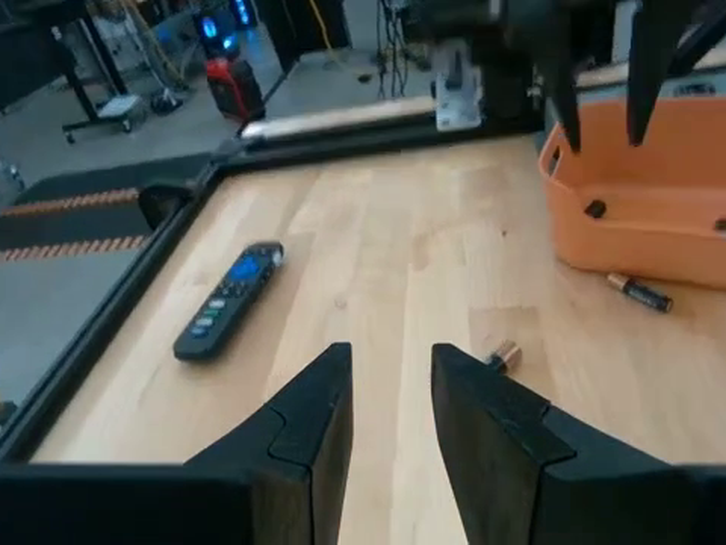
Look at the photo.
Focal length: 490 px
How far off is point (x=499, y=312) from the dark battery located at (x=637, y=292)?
90 mm

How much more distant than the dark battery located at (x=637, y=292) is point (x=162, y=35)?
3925 mm

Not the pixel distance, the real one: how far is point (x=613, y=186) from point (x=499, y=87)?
189 mm

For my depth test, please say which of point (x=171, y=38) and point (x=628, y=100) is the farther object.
Point (x=171, y=38)

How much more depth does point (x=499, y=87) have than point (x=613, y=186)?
121 mm

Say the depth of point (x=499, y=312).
347 mm

